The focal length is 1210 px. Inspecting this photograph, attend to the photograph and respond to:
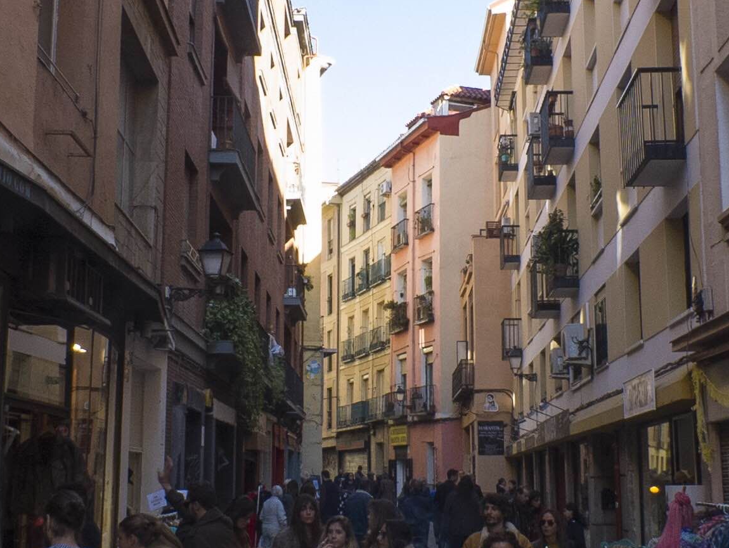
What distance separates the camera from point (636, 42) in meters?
19.1

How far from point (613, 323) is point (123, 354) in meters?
10.3

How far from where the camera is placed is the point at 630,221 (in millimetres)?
19894

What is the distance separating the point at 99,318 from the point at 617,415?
10.3 meters

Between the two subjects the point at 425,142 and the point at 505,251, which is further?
the point at 425,142

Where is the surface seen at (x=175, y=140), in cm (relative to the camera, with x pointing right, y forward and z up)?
(-269, 1726, 191)

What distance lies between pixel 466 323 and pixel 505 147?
11.4 m

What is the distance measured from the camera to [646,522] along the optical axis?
787 inches

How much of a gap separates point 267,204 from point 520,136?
9791 millimetres

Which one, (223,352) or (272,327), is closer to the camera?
(223,352)

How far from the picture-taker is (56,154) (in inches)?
426

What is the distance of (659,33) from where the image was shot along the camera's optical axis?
1785 centimetres

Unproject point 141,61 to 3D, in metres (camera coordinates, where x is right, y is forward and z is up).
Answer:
(-2.77, 15.00, 2.64)

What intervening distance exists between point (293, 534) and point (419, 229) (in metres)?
44.5

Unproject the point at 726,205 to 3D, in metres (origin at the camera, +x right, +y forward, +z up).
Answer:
(4.26, 14.20, 0.81)

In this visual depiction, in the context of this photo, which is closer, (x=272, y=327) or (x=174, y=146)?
(x=174, y=146)

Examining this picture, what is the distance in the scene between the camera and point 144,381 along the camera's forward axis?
1603cm

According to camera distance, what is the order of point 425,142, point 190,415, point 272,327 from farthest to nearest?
point 425,142 > point 272,327 > point 190,415

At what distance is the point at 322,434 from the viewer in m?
63.7

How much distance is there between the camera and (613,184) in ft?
70.3

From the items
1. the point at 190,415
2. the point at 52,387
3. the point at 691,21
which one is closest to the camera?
the point at 52,387

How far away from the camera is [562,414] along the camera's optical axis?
26.5 meters

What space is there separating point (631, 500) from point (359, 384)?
42.6 m
